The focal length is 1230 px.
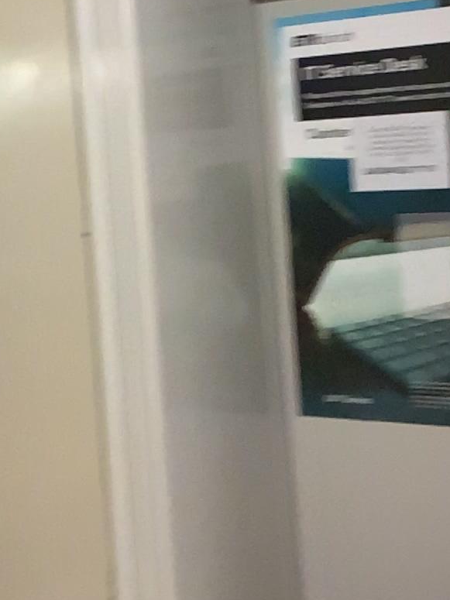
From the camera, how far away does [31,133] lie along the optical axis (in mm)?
3334

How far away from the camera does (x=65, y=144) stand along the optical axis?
10.8 ft

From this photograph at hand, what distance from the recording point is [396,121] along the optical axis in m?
3.45

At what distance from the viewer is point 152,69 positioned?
10.3ft

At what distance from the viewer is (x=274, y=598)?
143 inches

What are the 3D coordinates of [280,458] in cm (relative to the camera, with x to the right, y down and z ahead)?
(16, 45, 362)

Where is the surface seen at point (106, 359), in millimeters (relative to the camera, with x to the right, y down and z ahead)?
(-311, 153, 3280)

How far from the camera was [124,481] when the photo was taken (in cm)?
329

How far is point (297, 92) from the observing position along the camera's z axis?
356 centimetres

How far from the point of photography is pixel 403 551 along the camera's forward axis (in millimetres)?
3648

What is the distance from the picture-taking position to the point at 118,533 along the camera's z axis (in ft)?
11.0
